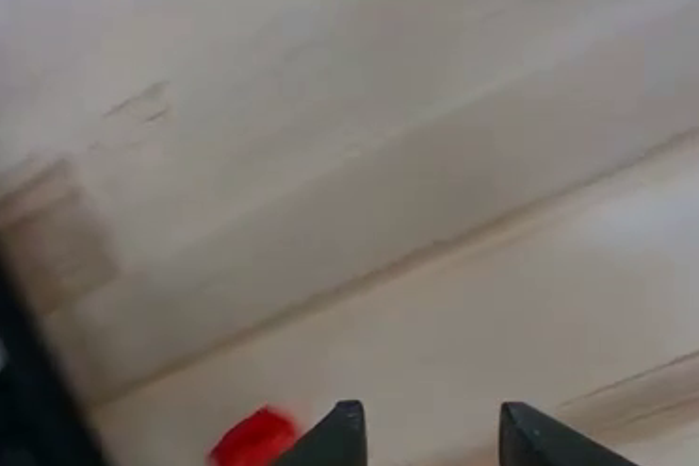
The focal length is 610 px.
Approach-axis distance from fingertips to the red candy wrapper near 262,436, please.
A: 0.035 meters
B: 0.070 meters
B
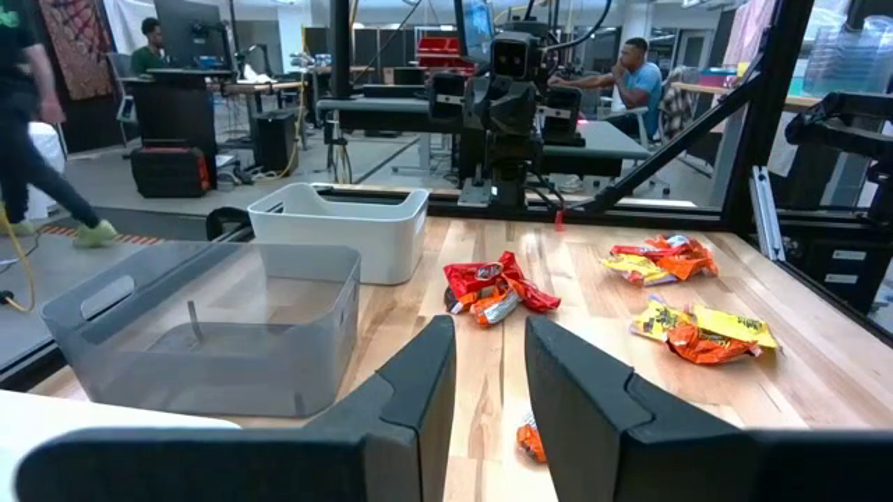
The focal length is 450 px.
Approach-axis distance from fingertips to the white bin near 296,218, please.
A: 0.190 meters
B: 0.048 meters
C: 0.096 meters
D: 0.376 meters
D
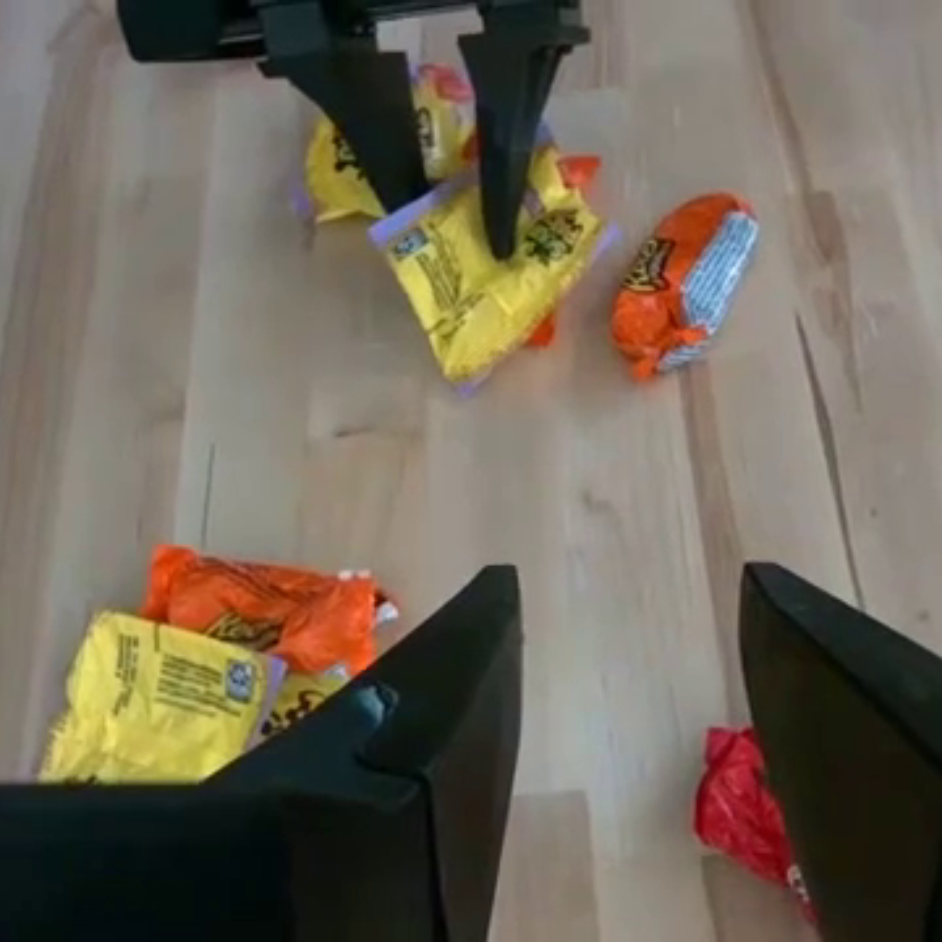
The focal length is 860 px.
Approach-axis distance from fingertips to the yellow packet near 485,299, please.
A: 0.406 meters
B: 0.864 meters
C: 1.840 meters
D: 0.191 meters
D
